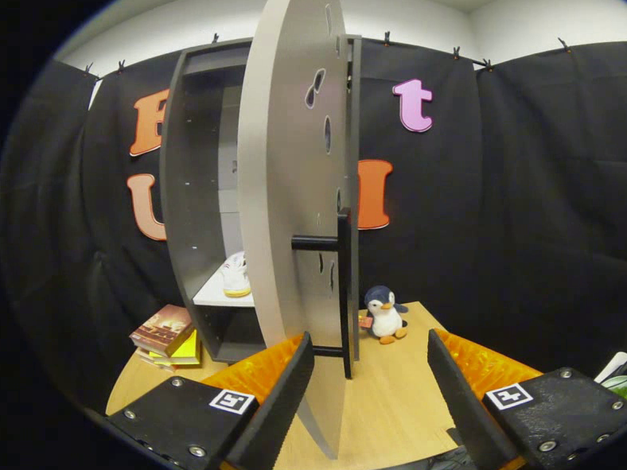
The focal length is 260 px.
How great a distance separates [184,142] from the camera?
0.464 m

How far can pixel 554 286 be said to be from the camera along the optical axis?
63.3 cm

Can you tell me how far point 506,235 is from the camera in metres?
0.860

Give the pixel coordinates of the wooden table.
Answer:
(395, 401)

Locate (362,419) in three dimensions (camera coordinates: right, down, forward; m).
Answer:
(0.077, 0.481, 0.441)

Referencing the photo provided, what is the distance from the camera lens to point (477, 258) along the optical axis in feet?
3.303

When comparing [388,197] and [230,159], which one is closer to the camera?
[230,159]

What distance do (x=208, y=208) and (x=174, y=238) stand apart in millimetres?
211

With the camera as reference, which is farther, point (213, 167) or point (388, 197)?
point (388, 197)

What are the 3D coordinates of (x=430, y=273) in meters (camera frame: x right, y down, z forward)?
(0.481, 0.188, 0.995)

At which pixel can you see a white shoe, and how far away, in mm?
(236,275), 511 mm

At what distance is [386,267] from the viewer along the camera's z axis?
99.2cm

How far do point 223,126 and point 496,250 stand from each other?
3.810 feet

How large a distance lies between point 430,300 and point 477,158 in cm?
73.4

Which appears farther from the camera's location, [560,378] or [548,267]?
[548,267]

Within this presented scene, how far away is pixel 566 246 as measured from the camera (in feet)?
1.920

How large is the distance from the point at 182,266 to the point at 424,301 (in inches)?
38.02

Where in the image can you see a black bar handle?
(344, 289)

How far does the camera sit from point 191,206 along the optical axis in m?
0.538

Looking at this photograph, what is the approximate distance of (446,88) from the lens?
797 millimetres

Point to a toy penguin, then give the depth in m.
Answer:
(384, 316), 0.759 m

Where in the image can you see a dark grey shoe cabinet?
(188,195)
